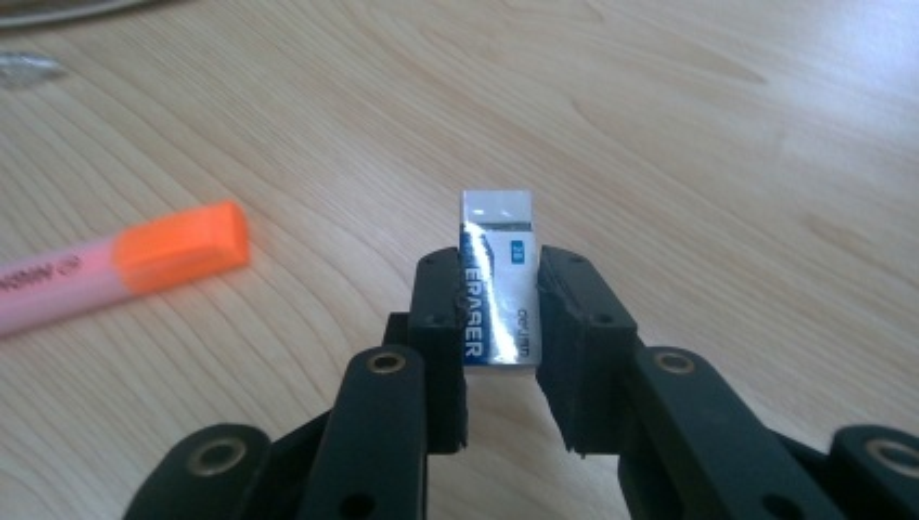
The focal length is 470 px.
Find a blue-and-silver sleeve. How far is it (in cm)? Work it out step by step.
Pixel: (495, 284)
Edges: (498, 190), (502, 366)
Size in pixels = √((502 - 498)² + (366 - 190)²) = 176 px
Actual size ≈ 3.4 cm
Depth = focal length × actual size / size in pixels = 470 × 3.4 / 176 = 9.1 cm
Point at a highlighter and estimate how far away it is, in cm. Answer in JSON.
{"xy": [118, 265], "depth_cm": 15.9}
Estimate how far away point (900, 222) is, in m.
0.152
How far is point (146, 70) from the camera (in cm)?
22.6
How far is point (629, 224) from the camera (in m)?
0.162
